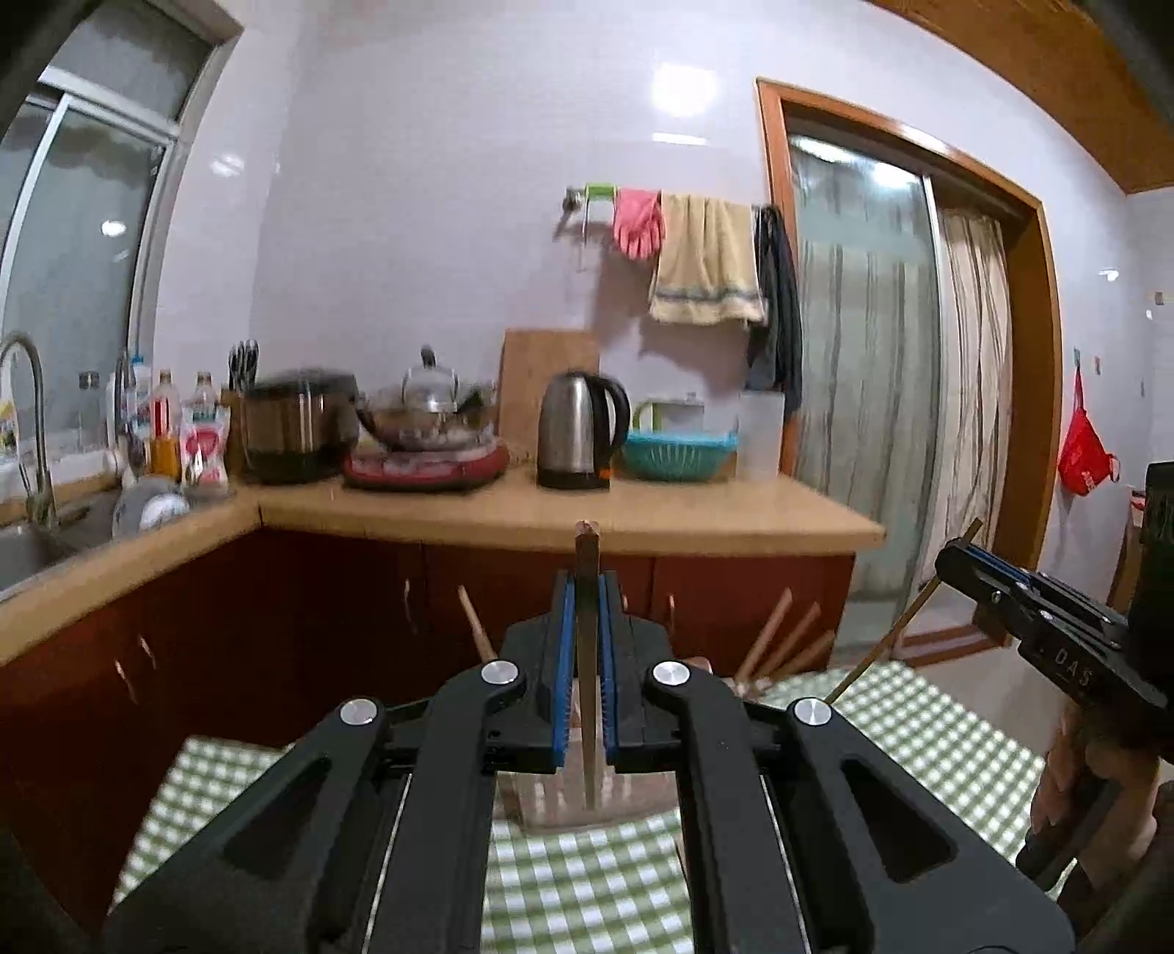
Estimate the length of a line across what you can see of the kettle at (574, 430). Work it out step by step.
Real span ~ 17.3 cm
Edge pixels: (539, 425), (625, 438)
Span in pixels = sqrt((625 - 539)**2 + (438 - 425)**2) = 87 px
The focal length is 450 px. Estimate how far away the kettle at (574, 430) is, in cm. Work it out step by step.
Depth = focal length * real span / span in pixels = 450 * 17.3 / 87 = 89.5 cm
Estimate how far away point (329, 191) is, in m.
1.09
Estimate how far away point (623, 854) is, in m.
0.29
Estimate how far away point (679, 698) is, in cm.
7.0
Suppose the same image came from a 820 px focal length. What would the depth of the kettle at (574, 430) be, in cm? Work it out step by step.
Depth = focal length * real span / span in pixels = 820 * 17.3 / 87 = 163.1 cm
